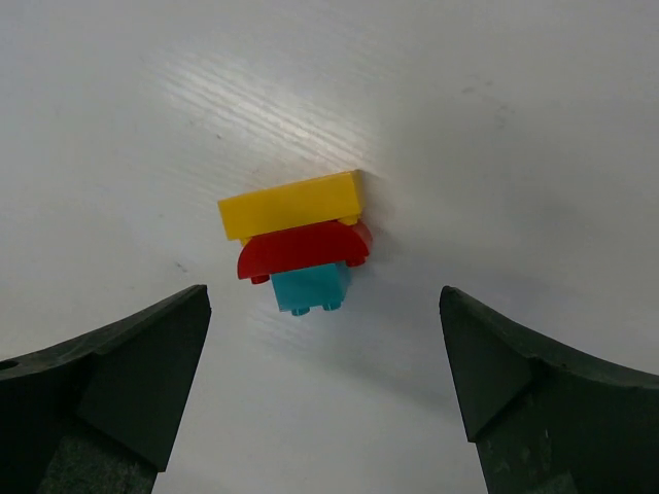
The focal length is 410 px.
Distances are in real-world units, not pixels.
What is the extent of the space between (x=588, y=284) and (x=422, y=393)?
10.5cm

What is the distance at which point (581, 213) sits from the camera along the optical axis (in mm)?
197

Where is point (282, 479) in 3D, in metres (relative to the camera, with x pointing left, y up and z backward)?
(0.035, -0.149, -0.253)

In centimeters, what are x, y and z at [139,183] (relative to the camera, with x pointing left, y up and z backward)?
(11.2, 3.4, -22.6)

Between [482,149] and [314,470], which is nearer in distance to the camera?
[482,149]

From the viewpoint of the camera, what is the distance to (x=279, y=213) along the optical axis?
186 millimetres

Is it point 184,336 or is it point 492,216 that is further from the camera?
point 492,216

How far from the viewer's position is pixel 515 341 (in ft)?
0.30

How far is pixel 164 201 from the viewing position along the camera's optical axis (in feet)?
0.74

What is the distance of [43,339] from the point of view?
257 mm

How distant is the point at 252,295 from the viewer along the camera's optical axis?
230 mm

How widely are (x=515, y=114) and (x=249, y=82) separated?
0.13 metres

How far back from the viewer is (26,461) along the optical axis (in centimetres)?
6.6

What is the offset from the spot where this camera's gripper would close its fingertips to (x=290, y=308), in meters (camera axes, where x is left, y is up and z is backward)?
(0.017, -0.012, -0.046)

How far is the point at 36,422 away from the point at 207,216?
0.17 meters

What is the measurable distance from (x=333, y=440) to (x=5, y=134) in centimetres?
26.3

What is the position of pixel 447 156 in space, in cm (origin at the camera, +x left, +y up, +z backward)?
(-5.4, 4.3, -20.0)

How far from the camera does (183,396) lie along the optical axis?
0.417 ft

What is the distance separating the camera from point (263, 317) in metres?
0.23

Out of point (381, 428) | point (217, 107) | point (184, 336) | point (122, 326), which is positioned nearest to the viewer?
point (122, 326)

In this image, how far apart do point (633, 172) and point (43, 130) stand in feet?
1.02

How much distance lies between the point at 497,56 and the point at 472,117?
0.097 feet

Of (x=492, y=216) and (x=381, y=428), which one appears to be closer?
(x=492, y=216)

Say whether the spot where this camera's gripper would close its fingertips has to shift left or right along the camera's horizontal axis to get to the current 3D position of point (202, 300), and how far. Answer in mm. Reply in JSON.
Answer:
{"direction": "left", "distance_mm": 43}

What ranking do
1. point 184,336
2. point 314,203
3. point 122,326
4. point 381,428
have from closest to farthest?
point 122,326, point 184,336, point 314,203, point 381,428

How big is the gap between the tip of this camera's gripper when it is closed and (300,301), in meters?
0.05

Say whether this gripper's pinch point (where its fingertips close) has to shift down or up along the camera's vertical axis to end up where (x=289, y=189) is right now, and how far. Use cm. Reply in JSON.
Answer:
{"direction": "up", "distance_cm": 4.4}
